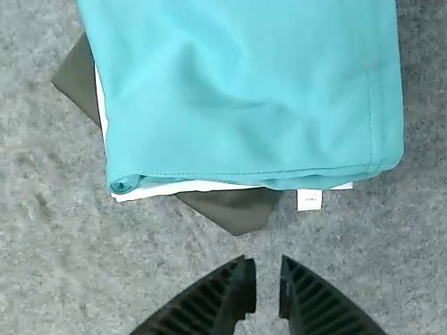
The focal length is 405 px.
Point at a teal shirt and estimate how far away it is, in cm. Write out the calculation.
Pixel: (251, 90)
Edges: (105, 96), (401, 90)
Size in pixels = √((401 − 105)² + (96 − 90)²) = 296 px
Physical size ≈ 15.6 cm
Depth = focal length × physical size / size in pixels = 405 × 15.6 / 296 = 21.3 cm
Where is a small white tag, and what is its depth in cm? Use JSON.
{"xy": [306, 199], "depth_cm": 26.7}
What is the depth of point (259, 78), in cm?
20.7
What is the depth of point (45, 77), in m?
0.265
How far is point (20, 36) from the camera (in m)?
0.262
